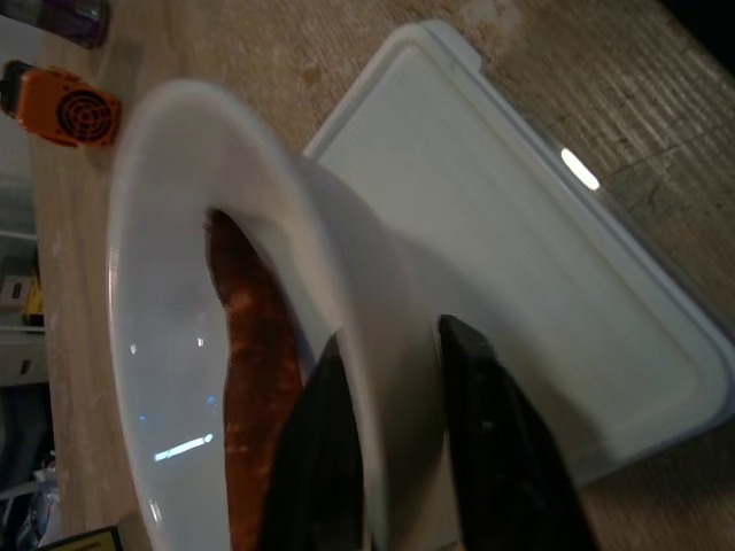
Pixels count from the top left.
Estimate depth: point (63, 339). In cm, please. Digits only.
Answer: 48.7
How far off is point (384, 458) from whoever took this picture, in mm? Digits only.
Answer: 70
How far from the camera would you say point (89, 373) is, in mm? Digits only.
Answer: 426
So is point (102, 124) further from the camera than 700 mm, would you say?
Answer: no
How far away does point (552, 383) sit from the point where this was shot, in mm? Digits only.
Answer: 129
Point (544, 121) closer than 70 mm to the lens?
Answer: no
